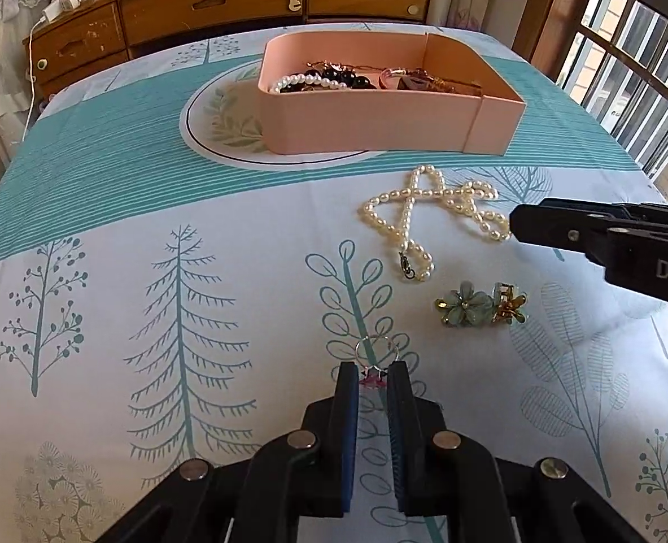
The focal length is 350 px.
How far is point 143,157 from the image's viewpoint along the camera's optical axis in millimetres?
224

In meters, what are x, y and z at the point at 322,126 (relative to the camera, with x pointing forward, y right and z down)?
(0.204, -0.008, -0.090)

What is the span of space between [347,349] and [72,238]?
0.633 feet

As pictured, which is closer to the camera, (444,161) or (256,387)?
(256,387)

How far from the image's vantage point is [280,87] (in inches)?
9.31

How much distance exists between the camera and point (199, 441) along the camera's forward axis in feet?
0.407

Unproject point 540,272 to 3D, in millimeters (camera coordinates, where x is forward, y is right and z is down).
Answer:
(173, 117, 0)

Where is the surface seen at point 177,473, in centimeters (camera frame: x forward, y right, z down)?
(6.4, -3.7, 4.6)

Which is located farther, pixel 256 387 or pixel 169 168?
pixel 169 168

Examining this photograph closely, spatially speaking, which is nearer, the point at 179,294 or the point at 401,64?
the point at 179,294

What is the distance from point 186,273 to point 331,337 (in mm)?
82

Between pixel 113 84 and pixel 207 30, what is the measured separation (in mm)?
586

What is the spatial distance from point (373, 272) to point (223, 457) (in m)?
0.110

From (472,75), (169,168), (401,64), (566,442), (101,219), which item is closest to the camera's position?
(566,442)

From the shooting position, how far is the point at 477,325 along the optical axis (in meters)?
0.155

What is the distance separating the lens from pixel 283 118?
0.640ft

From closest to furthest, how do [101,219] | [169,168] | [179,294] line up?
[179,294] → [101,219] → [169,168]

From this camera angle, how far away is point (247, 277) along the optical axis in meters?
0.168

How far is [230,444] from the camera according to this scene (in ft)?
0.408

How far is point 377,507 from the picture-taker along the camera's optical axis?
0.112 meters

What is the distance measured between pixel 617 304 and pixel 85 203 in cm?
36.2

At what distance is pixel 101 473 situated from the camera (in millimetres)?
111

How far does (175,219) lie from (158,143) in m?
0.093
